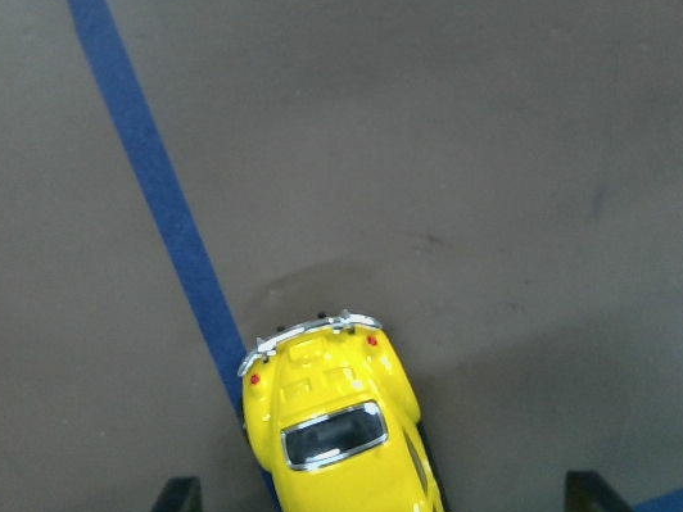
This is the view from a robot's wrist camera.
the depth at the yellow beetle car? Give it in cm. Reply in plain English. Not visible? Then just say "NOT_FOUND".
The range from the camera to the yellow beetle car is 14.0 centimeters.
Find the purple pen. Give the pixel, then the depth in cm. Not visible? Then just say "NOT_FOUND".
NOT_FOUND
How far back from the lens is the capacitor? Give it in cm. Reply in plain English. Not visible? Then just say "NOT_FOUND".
NOT_FOUND
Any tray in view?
No
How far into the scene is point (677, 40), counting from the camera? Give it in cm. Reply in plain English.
The depth of point (677, 40) is 16.4 centimeters.
